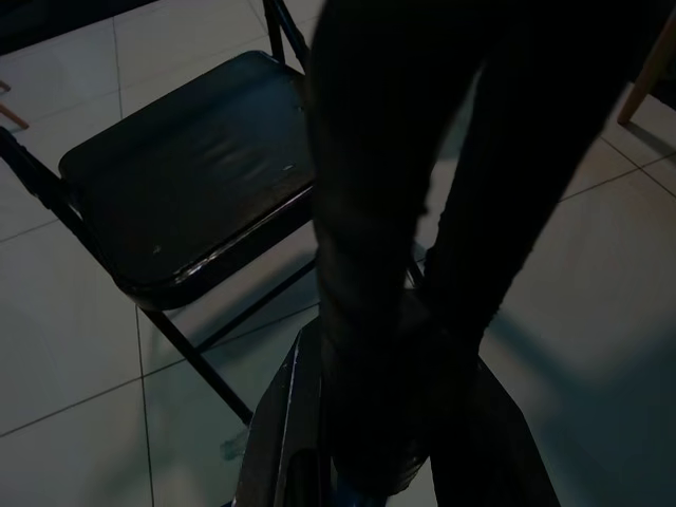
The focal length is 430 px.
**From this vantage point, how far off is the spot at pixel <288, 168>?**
Depth: 523 millimetres.

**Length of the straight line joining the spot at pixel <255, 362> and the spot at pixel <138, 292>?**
~377 millimetres

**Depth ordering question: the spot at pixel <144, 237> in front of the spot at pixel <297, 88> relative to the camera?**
yep

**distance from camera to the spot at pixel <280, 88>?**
It's about 631 millimetres away.

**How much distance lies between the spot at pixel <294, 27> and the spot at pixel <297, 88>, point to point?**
Best guess: 88 millimetres.

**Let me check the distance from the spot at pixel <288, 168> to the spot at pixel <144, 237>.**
That's roughly 186 millimetres.

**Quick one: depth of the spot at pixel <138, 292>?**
About 448 millimetres from the camera.

